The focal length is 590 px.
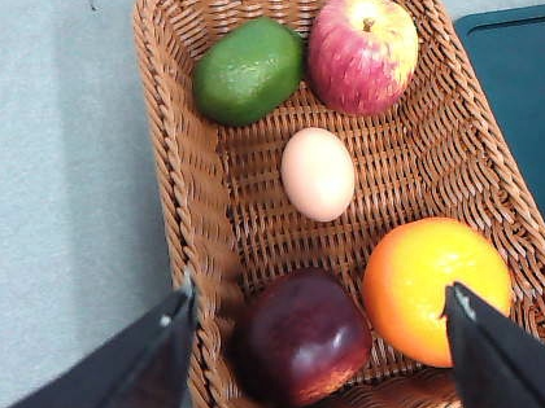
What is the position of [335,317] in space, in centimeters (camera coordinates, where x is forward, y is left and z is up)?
(28.6, -3.0, -5.5)

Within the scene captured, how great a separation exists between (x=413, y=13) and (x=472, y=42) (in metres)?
0.080

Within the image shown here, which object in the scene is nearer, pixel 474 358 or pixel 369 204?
pixel 474 358

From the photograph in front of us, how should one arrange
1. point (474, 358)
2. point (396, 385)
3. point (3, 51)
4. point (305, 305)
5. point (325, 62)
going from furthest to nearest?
point (3, 51)
point (325, 62)
point (396, 385)
point (305, 305)
point (474, 358)

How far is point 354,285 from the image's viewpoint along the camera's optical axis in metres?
0.355

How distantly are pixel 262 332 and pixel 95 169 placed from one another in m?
0.172

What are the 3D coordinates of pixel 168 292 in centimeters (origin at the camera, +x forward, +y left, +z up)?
(36.0, 6.1, -5.2)

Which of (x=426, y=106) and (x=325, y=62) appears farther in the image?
(x=426, y=106)

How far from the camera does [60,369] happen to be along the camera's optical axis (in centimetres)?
34.2

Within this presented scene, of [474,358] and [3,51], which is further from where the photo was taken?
[3,51]

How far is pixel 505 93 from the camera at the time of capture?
1.388ft

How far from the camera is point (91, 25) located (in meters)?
0.438

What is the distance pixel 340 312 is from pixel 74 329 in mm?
157

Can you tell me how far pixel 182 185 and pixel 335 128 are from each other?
13.0cm

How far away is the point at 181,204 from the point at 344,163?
3.88 inches

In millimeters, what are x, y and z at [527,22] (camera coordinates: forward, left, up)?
(452, -205, 146)

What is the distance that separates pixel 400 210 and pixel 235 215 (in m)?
0.105

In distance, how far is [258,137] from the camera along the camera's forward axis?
1.286ft

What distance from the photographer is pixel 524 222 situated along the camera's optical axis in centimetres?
31.7

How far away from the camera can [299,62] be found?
1.212ft

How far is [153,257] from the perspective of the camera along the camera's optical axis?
1.208 feet

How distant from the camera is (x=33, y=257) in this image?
1.203 ft

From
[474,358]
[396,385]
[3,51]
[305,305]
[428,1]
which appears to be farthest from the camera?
[3,51]
